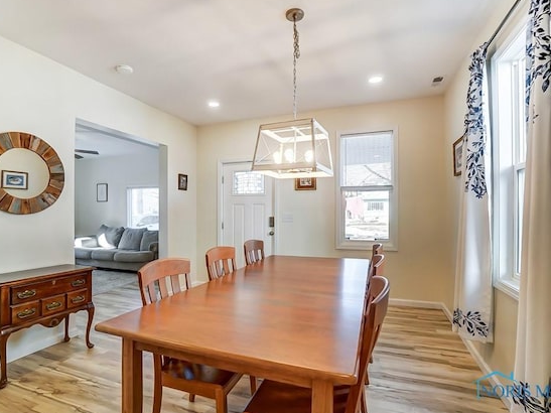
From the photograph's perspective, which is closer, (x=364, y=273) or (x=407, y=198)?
(x=364, y=273)

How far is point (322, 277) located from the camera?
7.05 feet

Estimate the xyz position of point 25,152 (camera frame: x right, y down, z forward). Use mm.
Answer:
(-2149, -462, 2488)

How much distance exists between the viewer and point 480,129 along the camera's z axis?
7.34 ft

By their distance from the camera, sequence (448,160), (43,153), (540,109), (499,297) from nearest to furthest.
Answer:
(540,109) < (499,297) < (43,153) < (448,160)

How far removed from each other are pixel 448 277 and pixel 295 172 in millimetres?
2557

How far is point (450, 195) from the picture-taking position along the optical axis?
11.5ft

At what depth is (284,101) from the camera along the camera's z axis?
391cm

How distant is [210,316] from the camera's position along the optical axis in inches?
53.0

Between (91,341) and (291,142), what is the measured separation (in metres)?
2.60

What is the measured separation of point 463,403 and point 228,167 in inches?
155

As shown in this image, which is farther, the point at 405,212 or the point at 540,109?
the point at 405,212

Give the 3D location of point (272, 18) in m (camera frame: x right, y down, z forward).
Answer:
(-0.03, -1.36, 2.19)

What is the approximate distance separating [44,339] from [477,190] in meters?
3.81

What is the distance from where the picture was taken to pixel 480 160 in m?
2.21

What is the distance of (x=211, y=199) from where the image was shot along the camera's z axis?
4.90 metres

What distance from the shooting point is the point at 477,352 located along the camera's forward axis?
8.22ft

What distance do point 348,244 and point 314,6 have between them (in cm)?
289

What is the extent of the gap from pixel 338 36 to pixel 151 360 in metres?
3.08

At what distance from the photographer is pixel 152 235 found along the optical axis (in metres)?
6.15

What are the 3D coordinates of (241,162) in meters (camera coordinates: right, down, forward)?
(-0.55, -0.69, 4.72)

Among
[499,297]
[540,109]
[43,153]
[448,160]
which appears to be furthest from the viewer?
[448,160]

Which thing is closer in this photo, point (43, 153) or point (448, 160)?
point (43, 153)
